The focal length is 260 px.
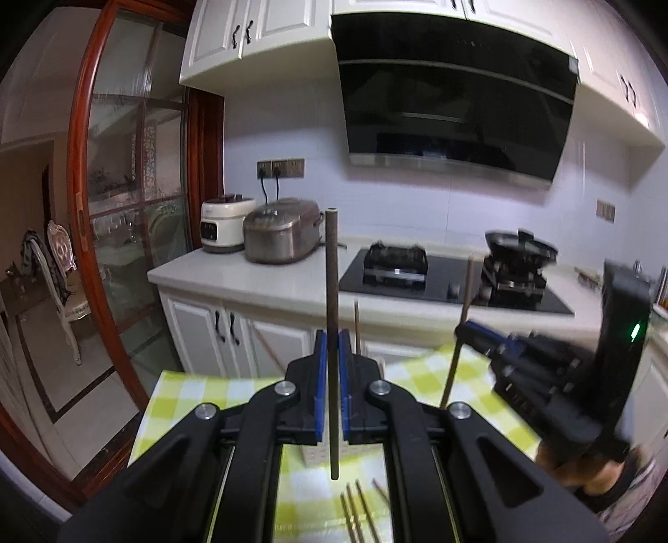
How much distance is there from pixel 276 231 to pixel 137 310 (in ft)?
2.627

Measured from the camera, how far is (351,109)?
806mm

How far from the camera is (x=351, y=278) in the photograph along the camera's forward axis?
80.7 centimetres

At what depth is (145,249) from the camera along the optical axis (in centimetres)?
98.1

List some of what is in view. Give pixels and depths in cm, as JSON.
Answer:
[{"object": "dark chopstick", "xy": [332, 292], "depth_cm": 11.6}, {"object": "green checked cloth", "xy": [188, 396], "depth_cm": 43.8}, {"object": "stove", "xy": [451, 275], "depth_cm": 83.5}, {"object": "counter", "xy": [250, 280], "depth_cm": 80.4}, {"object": "rice cooker", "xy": [284, 233], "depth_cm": 87.9}]

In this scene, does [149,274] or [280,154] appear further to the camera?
[280,154]

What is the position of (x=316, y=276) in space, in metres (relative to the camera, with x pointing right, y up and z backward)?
(-0.055, -0.004, -0.830)

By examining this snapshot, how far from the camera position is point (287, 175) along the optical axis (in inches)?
46.39

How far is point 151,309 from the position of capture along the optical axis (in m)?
1.049

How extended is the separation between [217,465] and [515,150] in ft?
3.715

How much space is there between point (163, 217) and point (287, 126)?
77.1 centimetres

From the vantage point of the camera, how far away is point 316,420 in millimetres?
66

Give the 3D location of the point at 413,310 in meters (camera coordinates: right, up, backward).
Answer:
(0.202, -0.090, -0.624)

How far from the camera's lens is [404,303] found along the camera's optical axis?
0.660 m

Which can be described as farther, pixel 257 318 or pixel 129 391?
pixel 129 391

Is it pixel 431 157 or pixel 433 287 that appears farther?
pixel 431 157

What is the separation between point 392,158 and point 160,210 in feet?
3.665

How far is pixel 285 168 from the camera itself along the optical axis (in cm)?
116.9
